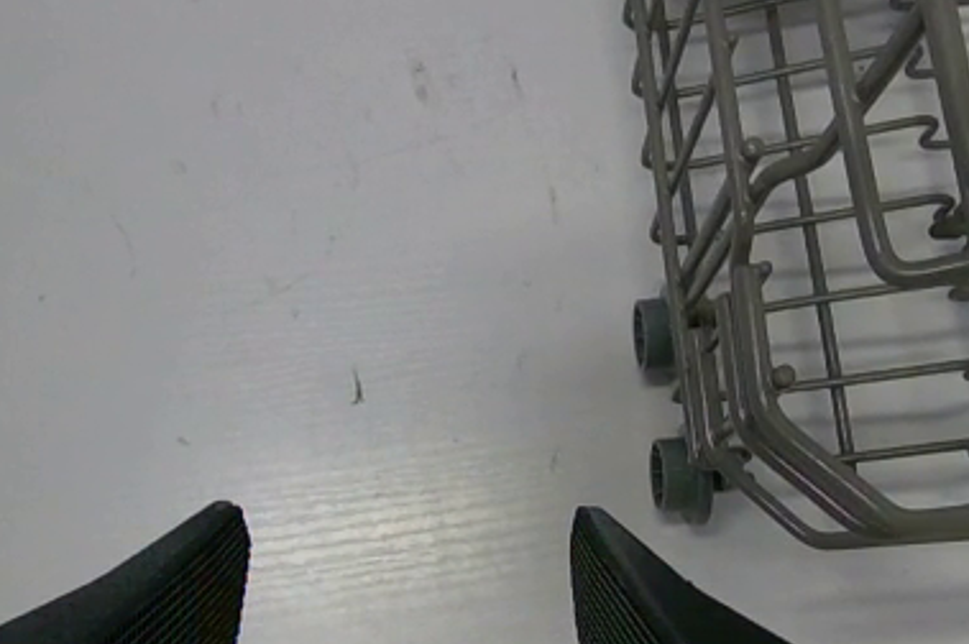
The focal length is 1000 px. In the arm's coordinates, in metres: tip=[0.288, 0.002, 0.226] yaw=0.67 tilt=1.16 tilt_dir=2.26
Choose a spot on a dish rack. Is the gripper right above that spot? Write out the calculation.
Dish rack: pixel (954, 356)
Going straight down, the gripper lands at: (459, 622)
Offset right in the picture ≈ 0.185 m
Offset up in the picture ≈ 0.098 m
Picture right, in the arm's axes = (cos(yaw), sin(yaw)) = (cos(0.67), sin(0.67)) = (0.784, 0.621)
Picture up, in the arm's axes = (-sin(yaw), cos(yaw)) = (-0.621, 0.784)
Move = offset right · picture right + offset up · picture up = 0.185 · (0.784, 0.621) + 0.098 · (-0.621, 0.784) = (0.084, 0.192) m
Target = tip + move = (0.288, 0.002) + (0.084, 0.192) = (0.372, 0.194) m
Length of the move = √(0.084² + 0.192²) = 0.210 m
Lined up (within 0.02 m)? 0.210 ≥ 0.02, so no
